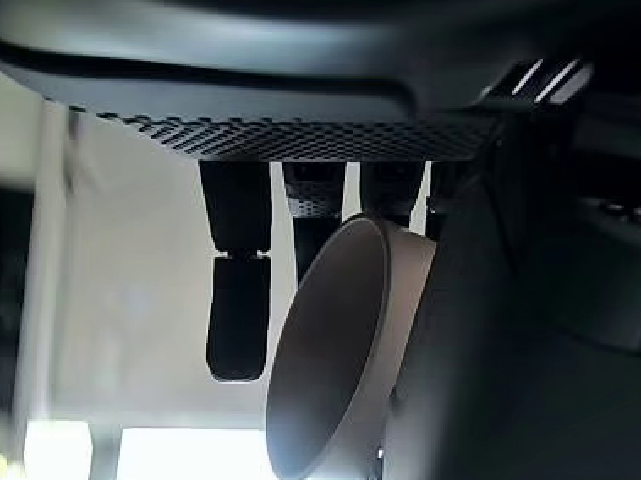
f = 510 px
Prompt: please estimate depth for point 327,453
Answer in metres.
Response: 0.106 m.

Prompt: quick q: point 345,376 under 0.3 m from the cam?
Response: Yes.

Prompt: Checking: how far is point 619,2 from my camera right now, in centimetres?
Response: 4.5 cm.

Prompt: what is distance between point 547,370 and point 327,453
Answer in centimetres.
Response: 6.4 cm.

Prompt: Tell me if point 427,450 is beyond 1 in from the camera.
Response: Yes.

